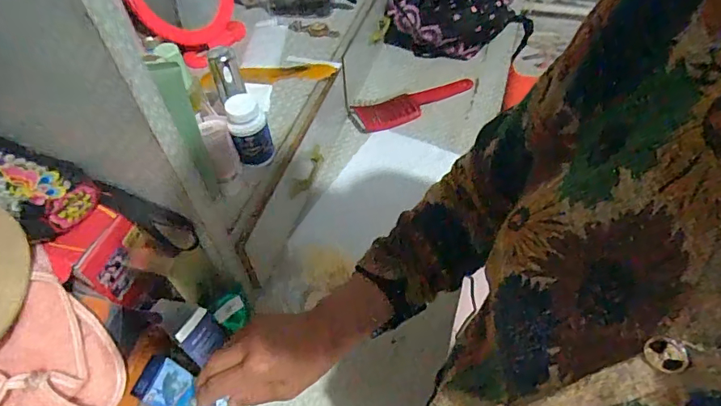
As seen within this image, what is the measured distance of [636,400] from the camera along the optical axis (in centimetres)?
19.0

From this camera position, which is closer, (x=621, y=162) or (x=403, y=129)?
(x=621, y=162)

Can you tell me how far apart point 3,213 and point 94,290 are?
12.0 centimetres

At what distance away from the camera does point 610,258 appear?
21.7 cm

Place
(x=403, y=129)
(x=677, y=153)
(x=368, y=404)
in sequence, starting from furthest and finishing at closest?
(x=403, y=129)
(x=368, y=404)
(x=677, y=153)

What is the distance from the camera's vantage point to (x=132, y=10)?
2.158 ft

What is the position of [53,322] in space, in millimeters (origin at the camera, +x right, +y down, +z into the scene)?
(-285, 111, 410)

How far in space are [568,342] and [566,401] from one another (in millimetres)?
28

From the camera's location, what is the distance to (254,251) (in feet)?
1.918

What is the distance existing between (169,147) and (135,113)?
46 mm

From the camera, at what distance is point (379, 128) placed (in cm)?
87.4

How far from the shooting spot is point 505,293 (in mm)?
281

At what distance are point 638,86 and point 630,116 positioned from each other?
0.015 metres

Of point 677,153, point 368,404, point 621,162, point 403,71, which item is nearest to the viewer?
point 677,153

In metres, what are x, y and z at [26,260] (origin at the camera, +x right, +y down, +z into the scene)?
(-0.293, 0.051, 0.388)

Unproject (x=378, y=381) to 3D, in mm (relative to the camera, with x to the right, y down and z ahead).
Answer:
(21, 217, 550)

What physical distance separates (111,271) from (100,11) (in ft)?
0.888

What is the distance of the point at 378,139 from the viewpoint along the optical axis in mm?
849

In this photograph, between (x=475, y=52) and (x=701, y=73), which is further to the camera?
(x=475, y=52)

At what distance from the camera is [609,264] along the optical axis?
218 millimetres

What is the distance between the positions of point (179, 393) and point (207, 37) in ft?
1.766

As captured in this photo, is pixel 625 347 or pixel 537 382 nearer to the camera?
pixel 625 347

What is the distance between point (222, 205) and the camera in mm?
544
